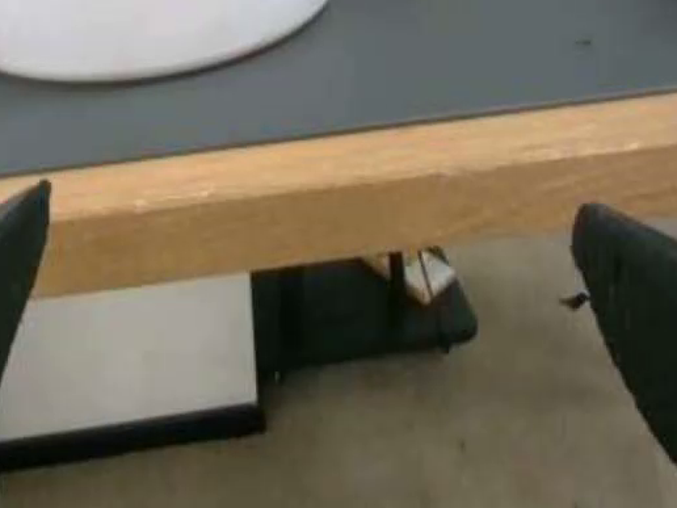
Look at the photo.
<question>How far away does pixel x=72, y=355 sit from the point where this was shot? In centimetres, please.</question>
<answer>That's 103.1 centimetres.</answer>
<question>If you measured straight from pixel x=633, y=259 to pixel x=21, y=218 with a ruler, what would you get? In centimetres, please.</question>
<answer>It comes to 10.4 centimetres.</answer>
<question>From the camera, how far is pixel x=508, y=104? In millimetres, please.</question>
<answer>About 255 millimetres.</answer>
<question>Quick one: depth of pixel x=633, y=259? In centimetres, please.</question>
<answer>The camera is 11.0 centimetres from pixel x=633, y=259.</answer>
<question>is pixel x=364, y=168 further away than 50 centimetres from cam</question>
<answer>no</answer>
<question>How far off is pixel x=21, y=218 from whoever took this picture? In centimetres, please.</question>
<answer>Estimated at 10.9 centimetres.</answer>
